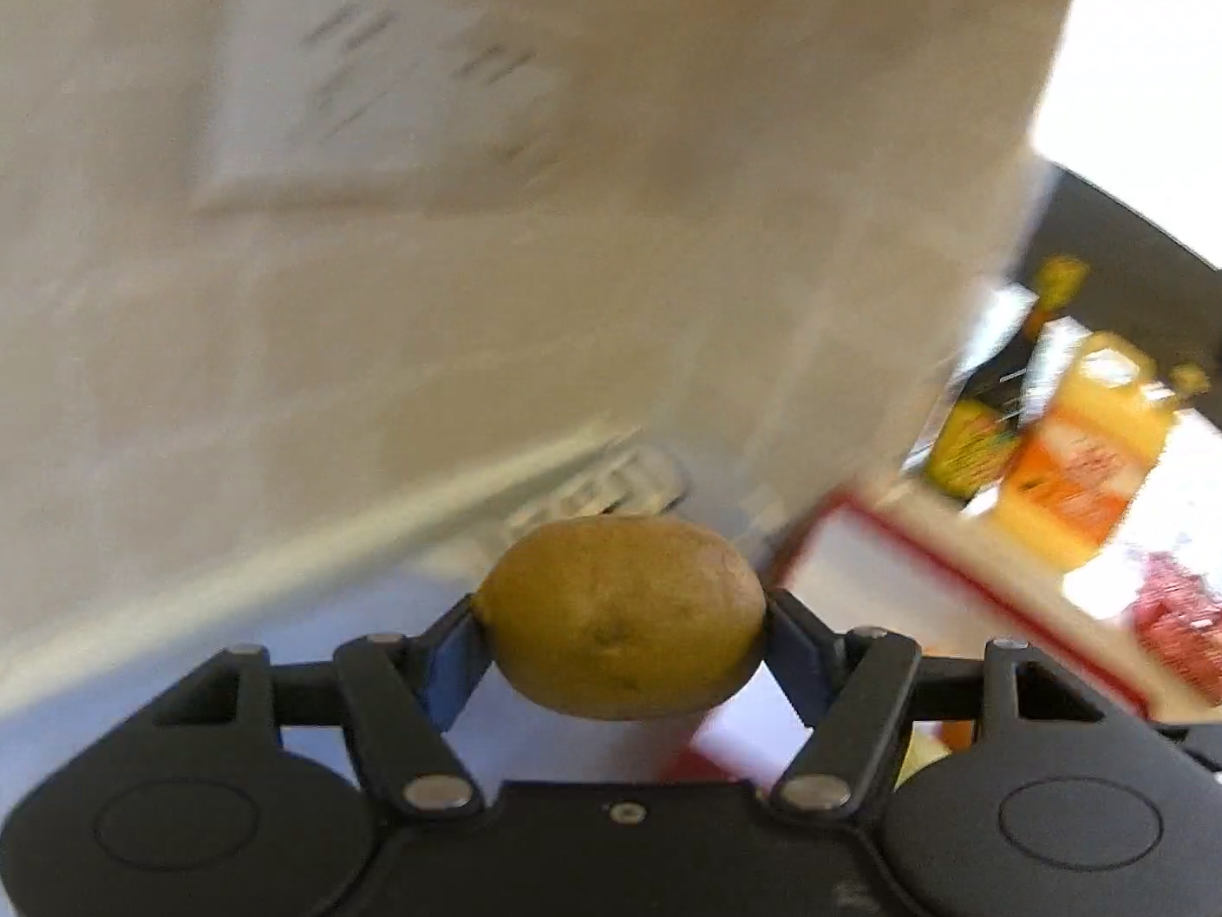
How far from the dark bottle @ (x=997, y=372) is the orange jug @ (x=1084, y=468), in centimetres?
12.8cm
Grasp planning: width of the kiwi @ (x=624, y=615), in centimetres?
5.8cm wide.
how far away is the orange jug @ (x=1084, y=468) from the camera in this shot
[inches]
Depth: 19.8in.
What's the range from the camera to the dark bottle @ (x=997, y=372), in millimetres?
About 543mm from the camera.
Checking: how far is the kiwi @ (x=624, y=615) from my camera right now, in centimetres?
About 12.0cm.
